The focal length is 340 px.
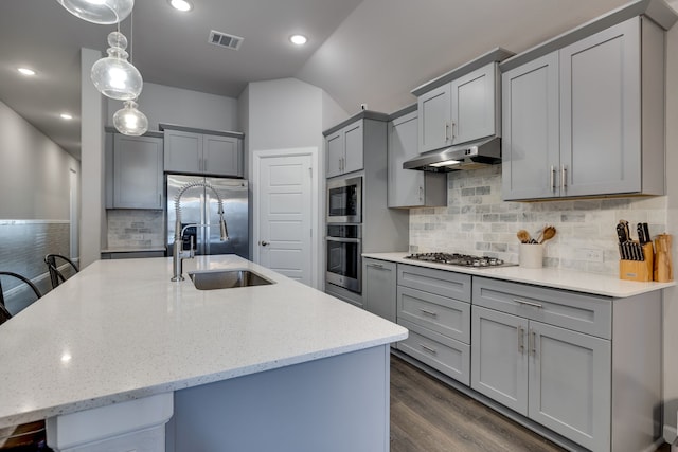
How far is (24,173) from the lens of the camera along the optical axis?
5723 mm

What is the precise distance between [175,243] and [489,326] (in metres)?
1.95

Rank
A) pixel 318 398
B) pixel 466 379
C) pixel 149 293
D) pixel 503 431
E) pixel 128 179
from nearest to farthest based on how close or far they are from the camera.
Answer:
pixel 318 398, pixel 149 293, pixel 503 431, pixel 466 379, pixel 128 179

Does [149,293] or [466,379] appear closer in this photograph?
[149,293]

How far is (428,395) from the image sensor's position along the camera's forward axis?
7.86ft

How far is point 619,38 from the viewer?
5.87ft

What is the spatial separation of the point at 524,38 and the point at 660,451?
2.61m

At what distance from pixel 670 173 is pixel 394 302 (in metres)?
2.00

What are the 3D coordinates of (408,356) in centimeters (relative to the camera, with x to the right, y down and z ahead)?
(60, 114, 297)

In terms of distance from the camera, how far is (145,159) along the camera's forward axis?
4.13m

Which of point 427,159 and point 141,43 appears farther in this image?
point 141,43

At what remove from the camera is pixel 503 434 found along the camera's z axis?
1.95 meters

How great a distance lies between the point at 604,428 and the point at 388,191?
248 cm

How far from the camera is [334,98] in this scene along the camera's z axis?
427cm

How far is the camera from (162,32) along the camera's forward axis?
3.28 m

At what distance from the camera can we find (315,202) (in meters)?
4.21

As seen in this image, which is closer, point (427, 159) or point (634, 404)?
point (634, 404)

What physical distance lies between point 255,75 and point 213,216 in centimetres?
182

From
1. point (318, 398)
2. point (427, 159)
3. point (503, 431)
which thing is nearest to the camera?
point (318, 398)

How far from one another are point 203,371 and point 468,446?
1.73m

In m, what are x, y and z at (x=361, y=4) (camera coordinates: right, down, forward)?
(0.19, -1.87, 2.88)

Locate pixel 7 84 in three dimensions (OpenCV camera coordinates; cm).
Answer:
(-436, -187, 449)

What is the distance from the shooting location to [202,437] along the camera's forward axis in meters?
0.80
